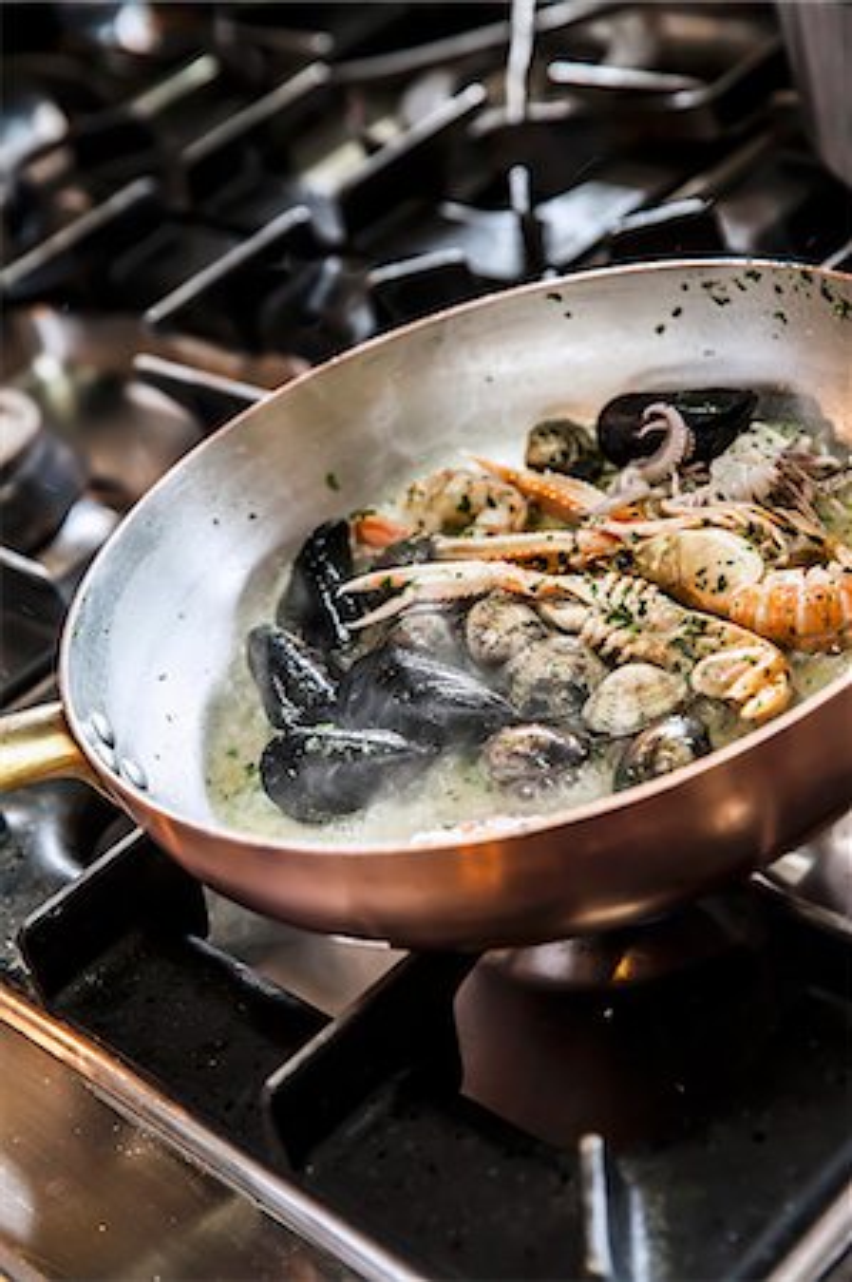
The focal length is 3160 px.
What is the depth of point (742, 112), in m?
1.54
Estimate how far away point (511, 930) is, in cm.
102.4
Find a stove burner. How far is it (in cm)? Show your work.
Position in the image: (634, 950)
Opposite edges: (505, 975), (762, 927)
Size in the image = √((762 - 505)² + (975 - 927)²) = 261 px
Physical size ≈ 9.2 cm
Depth = focal length × physical size / size in the image = 3160 × 9.2 / 261 = 111.4 cm
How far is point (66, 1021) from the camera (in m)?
1.13
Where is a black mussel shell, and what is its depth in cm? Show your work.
Position in the image: (420, 699)
Opposite edges: (343, 682), (514, 719)
Size in the image = √((514 - 343)² + (719 - 682)²) = 175 px
Physical size ≈ 6.1 cm
Depth = focal length × physical size / size in the image = 3160 × 6.1 / 175 = 110.1 cm
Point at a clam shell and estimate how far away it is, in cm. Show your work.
Position in the image: (634, 699)
Opposite edges: (585, 719), (682, 679)
Size in the image = √((682 - 585)² + (719 - 679)²) = 105 px
Physical size ≈ 3.6 cm
Depth = focal length × physical size / size in the image = 3160 × 3.6 / 105 = 108.3 cm
